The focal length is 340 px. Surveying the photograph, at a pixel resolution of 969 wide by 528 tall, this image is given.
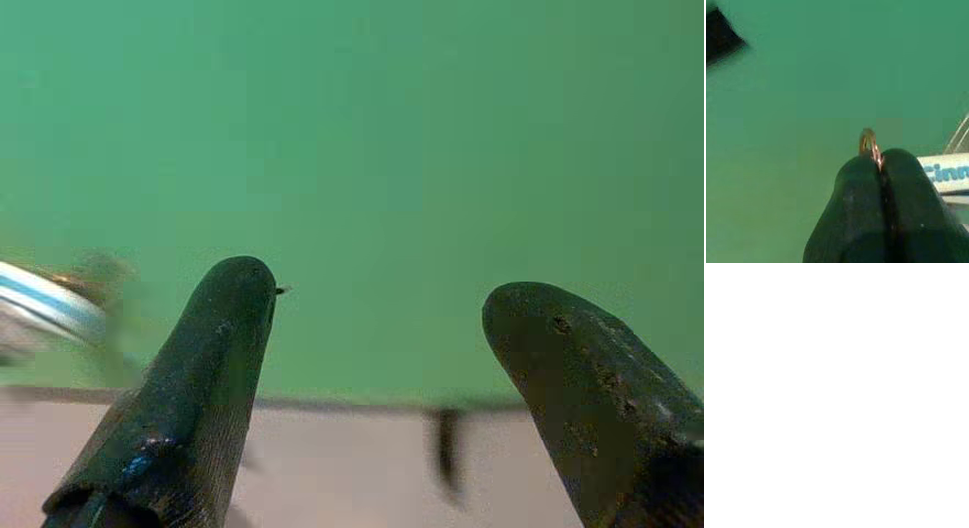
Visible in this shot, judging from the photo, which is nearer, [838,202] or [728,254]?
[838,202]

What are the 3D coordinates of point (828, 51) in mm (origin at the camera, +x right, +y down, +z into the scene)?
(-4, -31, 133)

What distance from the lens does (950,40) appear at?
0.147 meters

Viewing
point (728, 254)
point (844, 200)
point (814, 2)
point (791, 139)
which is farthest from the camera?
point (728, 254)

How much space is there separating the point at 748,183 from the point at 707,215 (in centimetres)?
2.6

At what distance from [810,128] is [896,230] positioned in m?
0.093

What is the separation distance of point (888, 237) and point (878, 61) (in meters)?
0.094

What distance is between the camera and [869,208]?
65mm

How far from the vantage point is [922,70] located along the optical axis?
0.152 metres

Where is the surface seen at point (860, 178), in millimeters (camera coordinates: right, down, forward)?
(5, 10, 74)

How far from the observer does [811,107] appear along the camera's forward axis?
145 mm

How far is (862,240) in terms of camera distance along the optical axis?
0.059 metres

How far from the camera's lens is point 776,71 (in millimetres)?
130

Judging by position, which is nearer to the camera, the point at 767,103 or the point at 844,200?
the point at 844,200

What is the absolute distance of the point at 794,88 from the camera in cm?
13.7

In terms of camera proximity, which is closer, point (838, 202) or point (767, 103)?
point (838, 202)

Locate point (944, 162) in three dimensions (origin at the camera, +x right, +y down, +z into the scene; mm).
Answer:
(37, 11, 116)

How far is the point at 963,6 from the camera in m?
0.140

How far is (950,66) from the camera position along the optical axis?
156mm

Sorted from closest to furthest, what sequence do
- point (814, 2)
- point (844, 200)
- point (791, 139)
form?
point (844, 200) → point (814, 2) → point (791, 139)

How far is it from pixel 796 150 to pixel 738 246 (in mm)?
69

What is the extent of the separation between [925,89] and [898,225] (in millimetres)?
107

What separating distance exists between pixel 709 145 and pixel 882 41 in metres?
0.083
